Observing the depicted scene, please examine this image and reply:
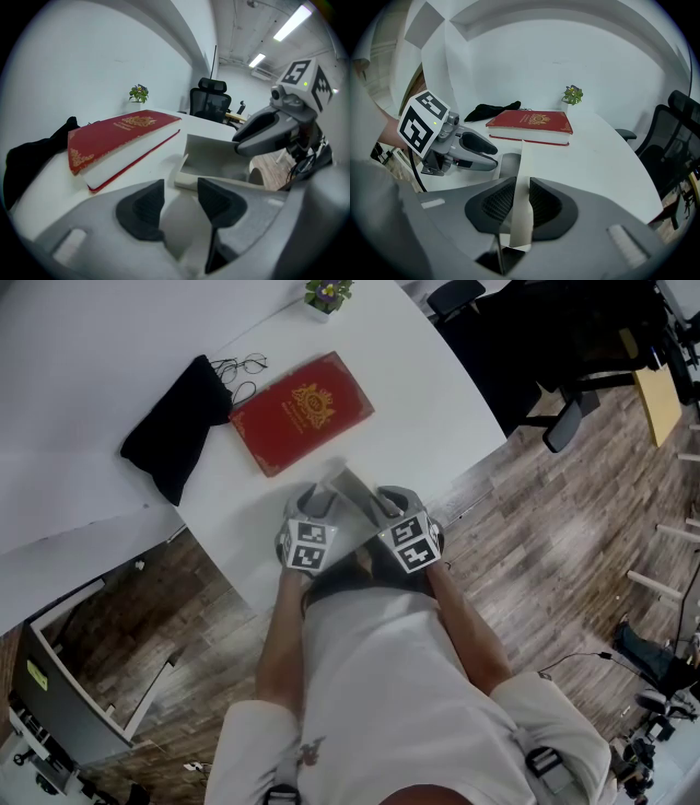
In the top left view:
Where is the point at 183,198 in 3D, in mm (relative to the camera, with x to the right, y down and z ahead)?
(7, 78, 95)

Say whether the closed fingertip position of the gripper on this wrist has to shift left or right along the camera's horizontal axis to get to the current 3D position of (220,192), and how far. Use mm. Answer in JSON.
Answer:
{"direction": "right", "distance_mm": 28}

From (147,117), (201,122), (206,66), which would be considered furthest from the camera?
(206,66)

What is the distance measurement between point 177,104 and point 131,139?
93.0 centimetres

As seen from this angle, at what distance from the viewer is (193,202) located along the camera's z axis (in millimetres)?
90

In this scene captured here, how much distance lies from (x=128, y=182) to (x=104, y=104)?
0.389 meters

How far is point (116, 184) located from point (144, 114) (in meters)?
0.211

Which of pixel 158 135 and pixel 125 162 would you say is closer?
pixel 125 162

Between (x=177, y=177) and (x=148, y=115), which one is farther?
(x=148, y=115)

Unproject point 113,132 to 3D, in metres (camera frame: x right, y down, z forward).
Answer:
(-0.119, -0.011, 0.130)

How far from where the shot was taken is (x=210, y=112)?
3.105ft

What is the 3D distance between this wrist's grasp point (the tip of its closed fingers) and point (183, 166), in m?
0.035

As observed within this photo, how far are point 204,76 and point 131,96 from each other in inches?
75.44

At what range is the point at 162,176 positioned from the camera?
123mm

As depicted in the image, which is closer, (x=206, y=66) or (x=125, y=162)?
(x=125, y=162)

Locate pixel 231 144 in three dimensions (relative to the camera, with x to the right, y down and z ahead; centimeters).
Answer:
(9.2, 0.8, 12.6)

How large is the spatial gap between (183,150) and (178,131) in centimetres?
9.6

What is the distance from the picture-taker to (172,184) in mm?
113

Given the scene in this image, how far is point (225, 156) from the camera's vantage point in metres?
0.133

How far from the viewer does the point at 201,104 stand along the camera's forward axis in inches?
36.91

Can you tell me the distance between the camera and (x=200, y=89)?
88.0cm

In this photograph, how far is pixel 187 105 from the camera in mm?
1267

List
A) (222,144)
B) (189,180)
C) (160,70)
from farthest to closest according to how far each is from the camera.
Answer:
(160,70) → (222,144) → (189,180)

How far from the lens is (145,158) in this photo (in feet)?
0.502

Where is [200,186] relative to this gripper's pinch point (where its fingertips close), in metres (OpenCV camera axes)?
(0.019, 0.002, -0.021)

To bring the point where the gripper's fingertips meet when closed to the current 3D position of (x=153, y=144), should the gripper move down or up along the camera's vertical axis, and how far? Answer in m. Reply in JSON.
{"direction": "up", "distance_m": 0.043}

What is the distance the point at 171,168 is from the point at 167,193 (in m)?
0.047
